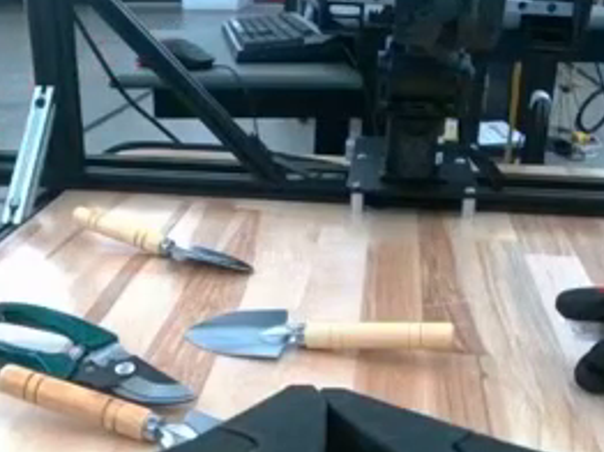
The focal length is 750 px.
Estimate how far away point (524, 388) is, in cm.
44.4
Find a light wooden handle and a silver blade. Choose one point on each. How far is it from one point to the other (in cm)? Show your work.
Light wooden handle: at (68, 400), depth ≈ 40.4 cm
Silver blade: at (240, 333), depth ≈ 50.1 cm
Offset in the image plane ≈ 9.6 cm
Depth offset = 50.1 - 40.4 = 9.7 cm
Straight-line distance = sqrt(offset in the image plane^2 + depth offset^2) = sqrt(9.6^2 + 9.7^2) = 13.6 cm
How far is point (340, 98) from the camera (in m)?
1.065
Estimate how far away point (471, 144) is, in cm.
76.8
